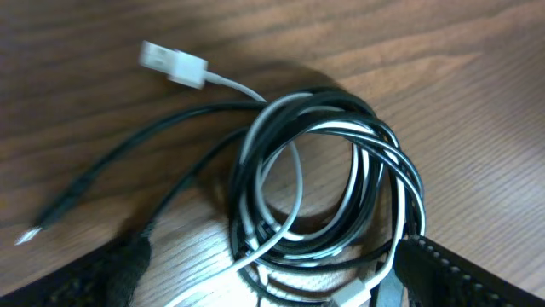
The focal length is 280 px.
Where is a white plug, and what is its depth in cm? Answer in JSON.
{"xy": [173, 62], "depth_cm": 12.3}
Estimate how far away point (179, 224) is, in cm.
13.1
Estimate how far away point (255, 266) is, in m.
0.140
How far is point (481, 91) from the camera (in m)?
0.184
